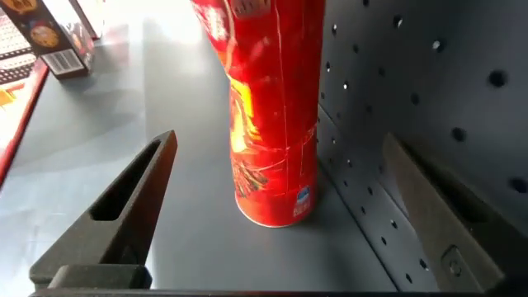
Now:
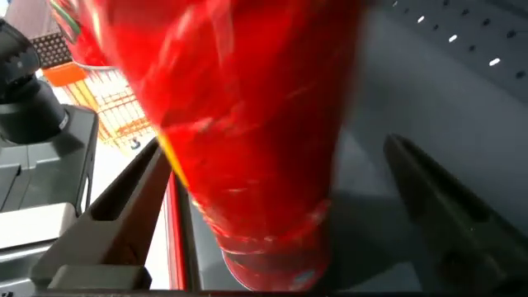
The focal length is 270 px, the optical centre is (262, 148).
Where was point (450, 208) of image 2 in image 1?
on the gripper
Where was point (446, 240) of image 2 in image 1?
on the gripper
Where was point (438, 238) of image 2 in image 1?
on the gripper
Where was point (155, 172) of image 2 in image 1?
on the gripper
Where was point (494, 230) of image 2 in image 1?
on the gripper
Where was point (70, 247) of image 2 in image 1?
on the gripper
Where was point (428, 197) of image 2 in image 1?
on the gripper
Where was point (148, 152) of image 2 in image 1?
on the gripper
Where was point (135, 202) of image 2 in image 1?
on the gripper
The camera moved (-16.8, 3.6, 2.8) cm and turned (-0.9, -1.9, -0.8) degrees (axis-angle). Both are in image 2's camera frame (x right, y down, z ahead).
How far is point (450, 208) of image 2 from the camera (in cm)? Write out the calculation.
Same point in image 1: it moves with the camera, so can't triangulate
Depth ≈ 8.0 cm
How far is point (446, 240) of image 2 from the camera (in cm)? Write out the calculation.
Same point in image 1: it moves with the camera, so can't triangulate
Depth ≈ 8.1 cm
